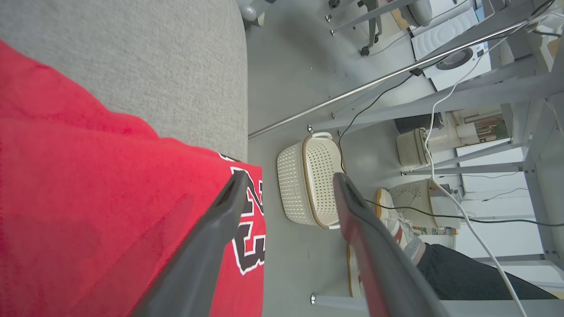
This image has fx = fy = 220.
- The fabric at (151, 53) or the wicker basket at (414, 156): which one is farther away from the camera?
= wicker basket
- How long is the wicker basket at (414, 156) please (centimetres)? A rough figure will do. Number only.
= 31
